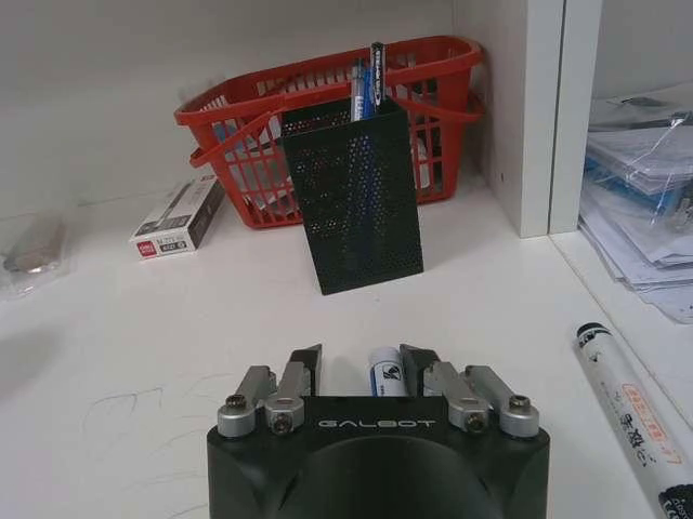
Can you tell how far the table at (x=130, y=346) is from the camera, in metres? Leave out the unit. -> 0.284
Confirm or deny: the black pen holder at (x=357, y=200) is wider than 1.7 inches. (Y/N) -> Y.
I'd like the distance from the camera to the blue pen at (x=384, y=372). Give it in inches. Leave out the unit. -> 8.0
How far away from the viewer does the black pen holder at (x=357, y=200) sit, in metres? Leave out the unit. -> 0.257
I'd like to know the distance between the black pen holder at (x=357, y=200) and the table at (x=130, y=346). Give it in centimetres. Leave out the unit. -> 18.1
